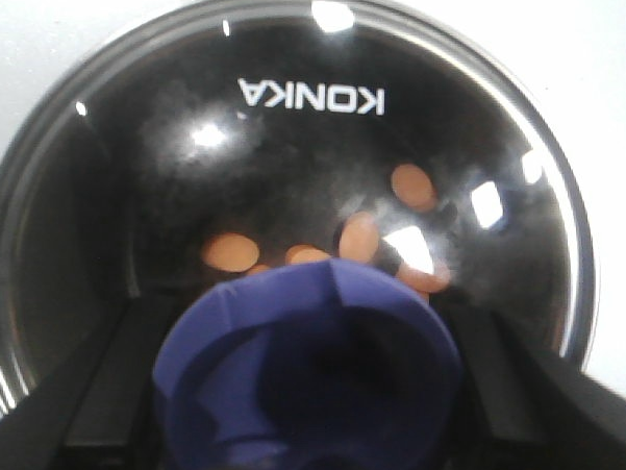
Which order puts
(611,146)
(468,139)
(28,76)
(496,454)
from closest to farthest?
(496,454)
(468,139)
(28,76)
(611,146)

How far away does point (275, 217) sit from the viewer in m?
0.20

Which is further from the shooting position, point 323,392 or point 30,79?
point 30,79

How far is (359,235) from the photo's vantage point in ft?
0.65

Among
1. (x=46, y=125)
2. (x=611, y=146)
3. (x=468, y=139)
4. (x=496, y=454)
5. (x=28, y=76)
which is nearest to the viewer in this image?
(x=496, y=454)

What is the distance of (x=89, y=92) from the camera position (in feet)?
0.47

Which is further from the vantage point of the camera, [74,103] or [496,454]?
[74,103]

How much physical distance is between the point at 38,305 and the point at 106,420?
0.294 feet

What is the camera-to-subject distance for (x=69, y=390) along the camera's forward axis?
0.250ft

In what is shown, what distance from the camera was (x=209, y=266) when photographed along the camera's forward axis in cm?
20.1

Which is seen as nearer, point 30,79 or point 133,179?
point 133,179

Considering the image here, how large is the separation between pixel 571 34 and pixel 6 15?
9.39 inches

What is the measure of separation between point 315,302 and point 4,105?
185 millimetres

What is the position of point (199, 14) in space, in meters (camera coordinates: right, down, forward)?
(-0.031, -0.060, 0.138)

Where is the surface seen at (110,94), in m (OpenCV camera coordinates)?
(-0.058, -0.040, 0.145)

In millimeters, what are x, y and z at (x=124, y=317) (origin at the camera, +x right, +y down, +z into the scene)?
(-35, 15, 94)

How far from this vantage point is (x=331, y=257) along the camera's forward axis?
20.4 cm

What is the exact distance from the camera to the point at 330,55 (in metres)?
0.15

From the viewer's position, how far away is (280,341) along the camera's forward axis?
0.09m

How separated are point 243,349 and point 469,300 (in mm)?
116

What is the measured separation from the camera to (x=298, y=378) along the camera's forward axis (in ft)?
0.31

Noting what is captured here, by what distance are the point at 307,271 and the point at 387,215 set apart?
0.11 metres
